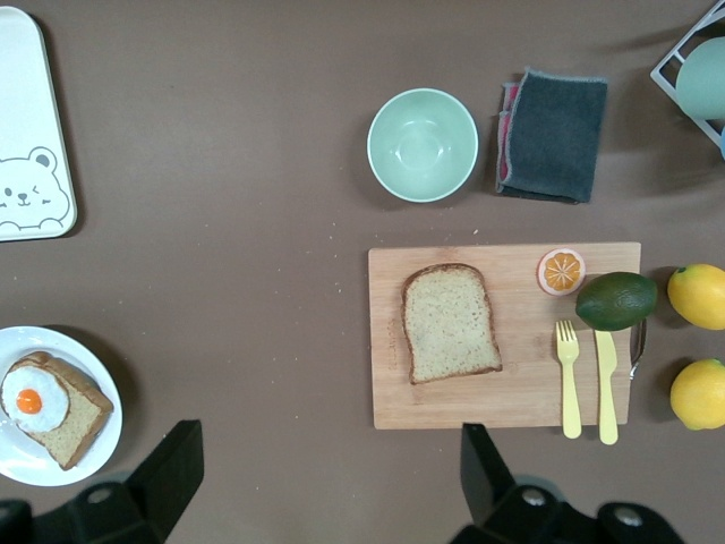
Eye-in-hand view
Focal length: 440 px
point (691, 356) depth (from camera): 556 millimeters
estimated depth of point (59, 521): 101 millimeters
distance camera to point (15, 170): 544 millimeters
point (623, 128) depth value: 514 millimeters
